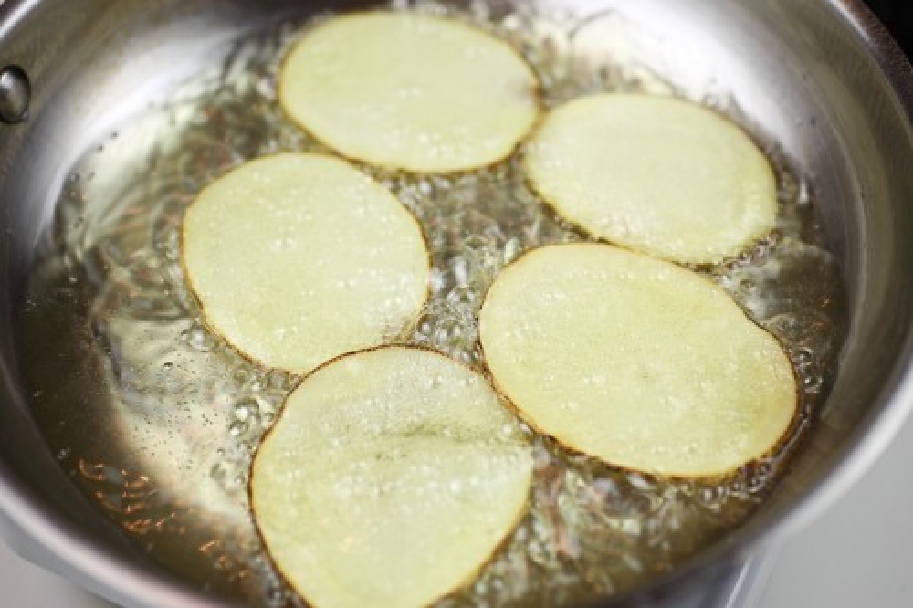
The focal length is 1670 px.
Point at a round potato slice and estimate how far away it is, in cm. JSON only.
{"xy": [636, 360], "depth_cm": 36.6}
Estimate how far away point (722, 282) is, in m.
0.384
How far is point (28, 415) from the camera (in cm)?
36.1
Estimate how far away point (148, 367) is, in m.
0.370
